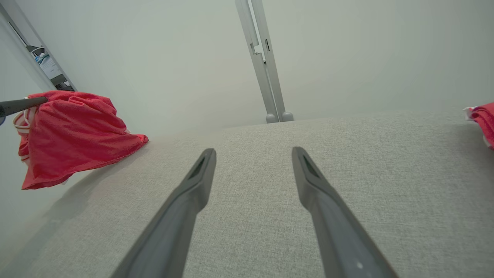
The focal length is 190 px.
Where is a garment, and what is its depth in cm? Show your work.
Location: (73, 131)
Opposite edges: (60, 90), (87, 169)
Apparent size = √((87 − 60)² + (169 − 90)²) = 83 px
Actual size ≈ 17.5 cm
Depth = focal length × actual size ÷ apparent size = 190 × 17.5 ÷ 83 = 40.1 cm
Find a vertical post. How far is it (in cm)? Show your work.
Location: (263, 77)
Opposite edges: (252, 63), (274, 57)
Apparent size = √((274 − 252)² + (63 − 57)²) = 23 px
Actual size ≈ 7.7 cm
Depth = focal length × actual size ÷ apparent size = 190 × 7.7 ÷ 23 = 63.6 cm
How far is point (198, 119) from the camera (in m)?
0.894
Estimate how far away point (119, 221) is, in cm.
28.6
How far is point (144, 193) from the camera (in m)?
0.322
